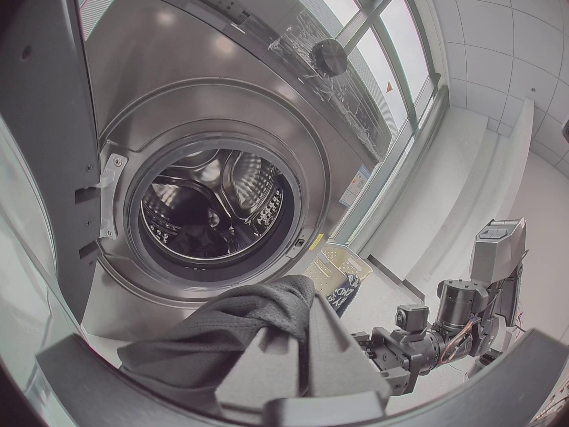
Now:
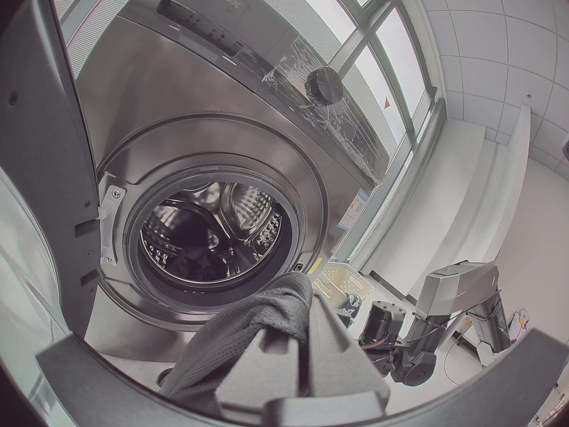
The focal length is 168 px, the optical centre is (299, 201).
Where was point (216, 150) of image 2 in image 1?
[220, 117]
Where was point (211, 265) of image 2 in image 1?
[212, 242]
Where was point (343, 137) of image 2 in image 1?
[346, 109]
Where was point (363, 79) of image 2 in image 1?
[365, 62]
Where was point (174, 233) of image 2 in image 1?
[174, 212]
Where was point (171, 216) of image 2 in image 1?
[171, 196]
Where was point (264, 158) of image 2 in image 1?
[268, 126]
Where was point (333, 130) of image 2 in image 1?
[337, 101]
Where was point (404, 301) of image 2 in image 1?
[400, 286]
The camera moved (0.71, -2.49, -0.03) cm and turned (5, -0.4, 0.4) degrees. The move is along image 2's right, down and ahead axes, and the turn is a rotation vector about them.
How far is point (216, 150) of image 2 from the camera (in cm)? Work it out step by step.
In image 1: (220, 117)
Lens distortion: too large to triangulate
Estimated depth: about 20.2 cm
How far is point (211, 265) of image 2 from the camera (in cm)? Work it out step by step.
In image 1: (212, 242)
Lens distortion: too large to triangulate
Estimated depth: about 42.6 cm
